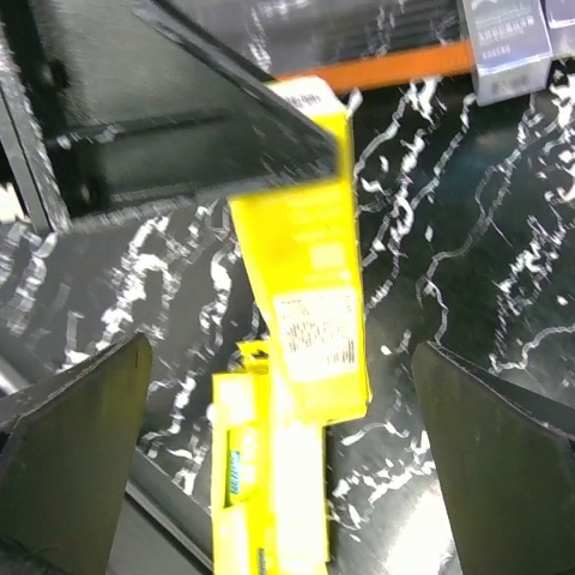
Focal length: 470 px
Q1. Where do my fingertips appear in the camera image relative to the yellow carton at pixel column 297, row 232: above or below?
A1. below

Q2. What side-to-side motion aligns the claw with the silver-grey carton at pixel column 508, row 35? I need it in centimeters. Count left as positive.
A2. -14.7

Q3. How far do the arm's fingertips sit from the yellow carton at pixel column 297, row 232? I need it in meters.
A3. 0.044

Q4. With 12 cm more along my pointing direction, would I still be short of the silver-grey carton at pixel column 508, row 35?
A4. yes

